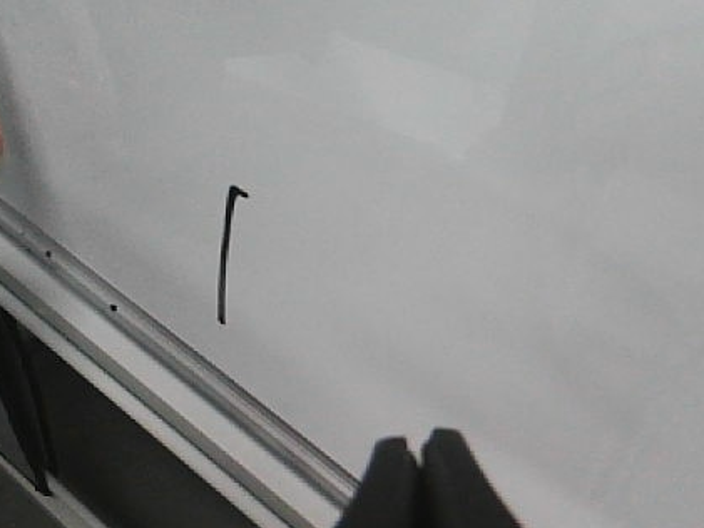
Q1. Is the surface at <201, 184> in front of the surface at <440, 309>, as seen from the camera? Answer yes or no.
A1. no

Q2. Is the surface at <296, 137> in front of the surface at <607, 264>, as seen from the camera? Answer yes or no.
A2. no

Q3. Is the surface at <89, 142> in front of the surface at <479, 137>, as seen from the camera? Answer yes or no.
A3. no

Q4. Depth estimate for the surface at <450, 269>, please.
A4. about 23.7 centimeters

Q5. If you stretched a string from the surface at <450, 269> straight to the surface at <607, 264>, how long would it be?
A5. about 5.2 centimeters

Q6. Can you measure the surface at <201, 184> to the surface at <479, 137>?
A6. about 13.0 centimeters

